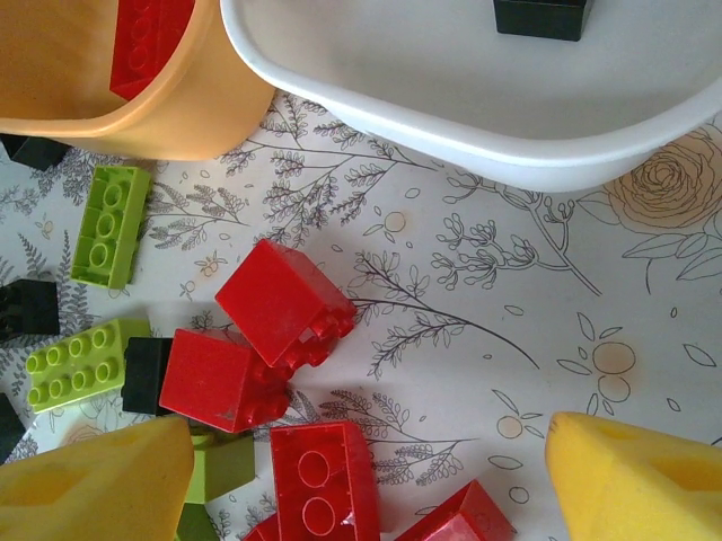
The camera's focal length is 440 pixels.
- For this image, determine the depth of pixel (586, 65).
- 16.2 cm
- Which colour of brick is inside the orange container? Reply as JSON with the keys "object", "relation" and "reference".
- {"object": "red brick", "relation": "in", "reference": "orange container"}
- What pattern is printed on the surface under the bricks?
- It has line drawings of leaves, branches and flowers on a pale background.
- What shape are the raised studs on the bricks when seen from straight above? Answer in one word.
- Round
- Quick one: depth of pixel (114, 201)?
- 23.6 cm
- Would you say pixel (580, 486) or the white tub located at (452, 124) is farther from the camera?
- the white tub located at (452, 124)
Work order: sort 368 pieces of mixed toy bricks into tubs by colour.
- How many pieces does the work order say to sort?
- 368 pieces
